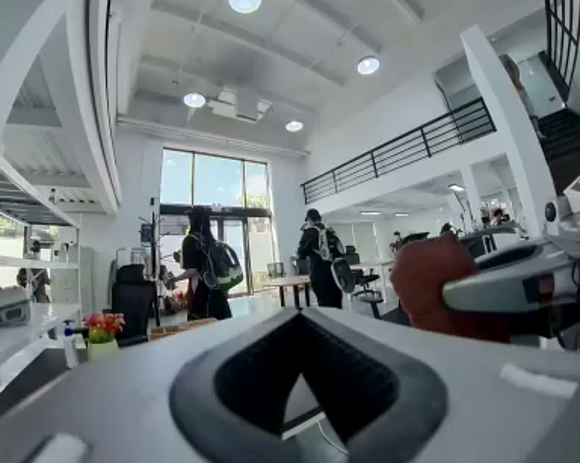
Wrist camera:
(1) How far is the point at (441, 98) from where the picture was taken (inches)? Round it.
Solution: 149
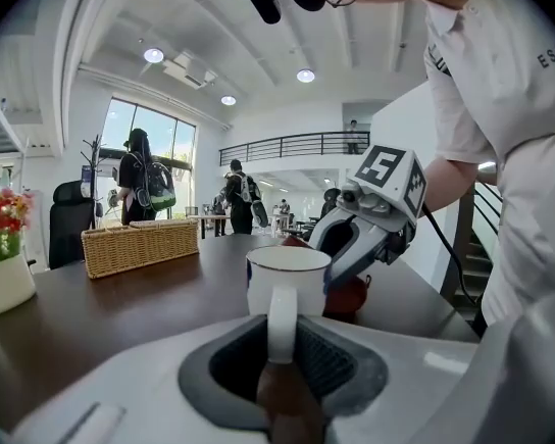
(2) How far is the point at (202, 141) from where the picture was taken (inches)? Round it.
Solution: 214
